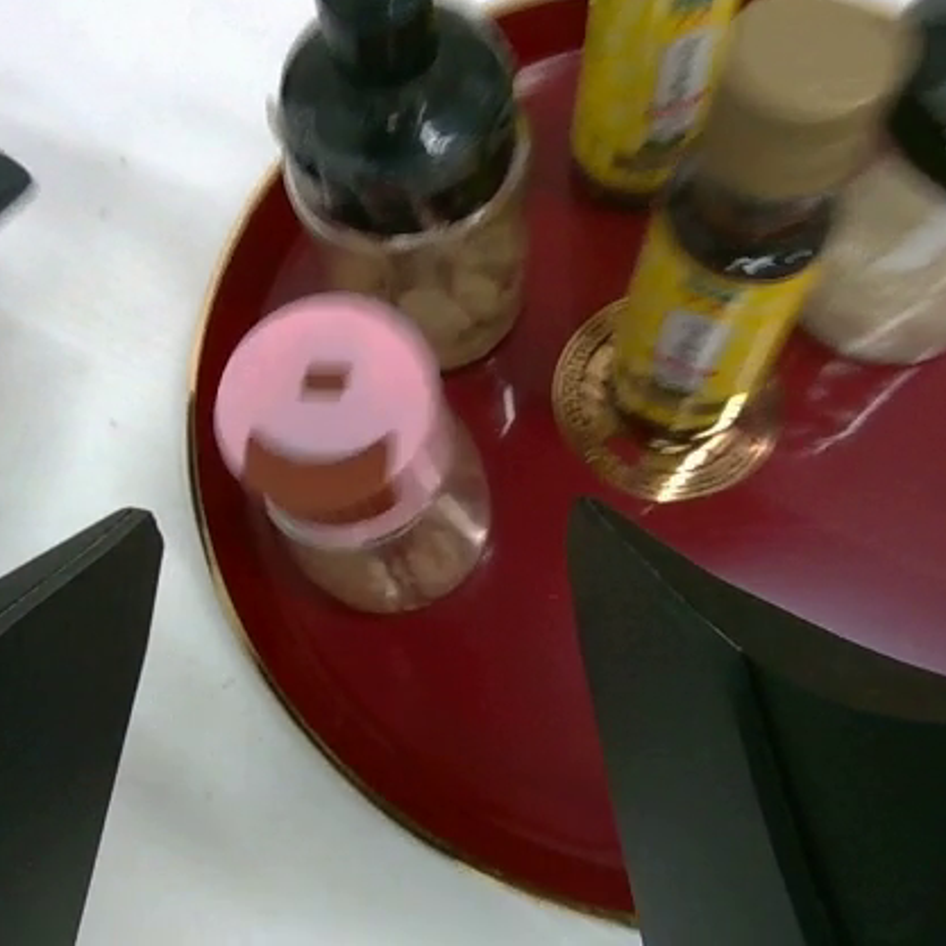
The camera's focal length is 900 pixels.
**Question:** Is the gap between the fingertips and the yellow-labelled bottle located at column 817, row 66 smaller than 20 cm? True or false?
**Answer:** true

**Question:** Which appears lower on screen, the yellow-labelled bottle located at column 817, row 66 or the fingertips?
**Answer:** the fingertips

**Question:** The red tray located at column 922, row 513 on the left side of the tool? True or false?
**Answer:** false

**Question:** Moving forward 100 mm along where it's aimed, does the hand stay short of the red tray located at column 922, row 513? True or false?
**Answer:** false

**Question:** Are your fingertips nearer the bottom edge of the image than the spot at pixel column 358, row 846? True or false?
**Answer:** false

